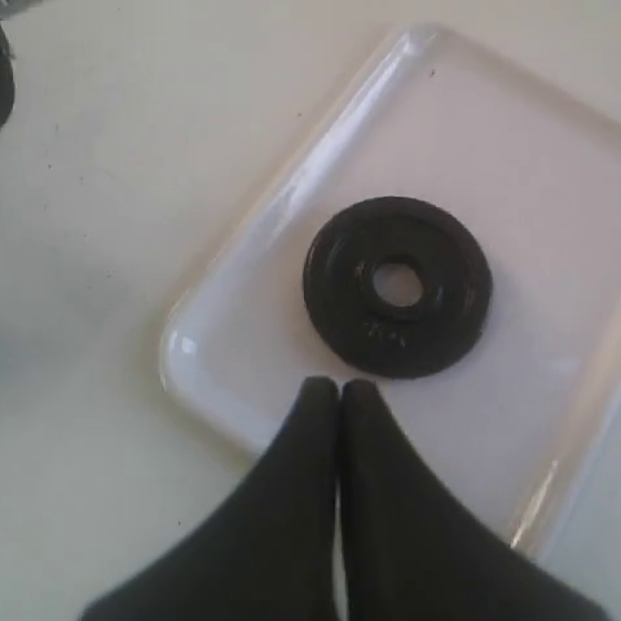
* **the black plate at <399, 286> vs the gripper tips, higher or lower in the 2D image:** higher
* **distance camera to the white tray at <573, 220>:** 34.2 cm
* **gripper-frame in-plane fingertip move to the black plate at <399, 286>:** right 2.6 cm / down 4.1 cm
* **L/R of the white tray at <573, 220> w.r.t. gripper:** right
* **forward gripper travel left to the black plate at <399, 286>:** 19.5 cm
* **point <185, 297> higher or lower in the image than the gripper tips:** higher
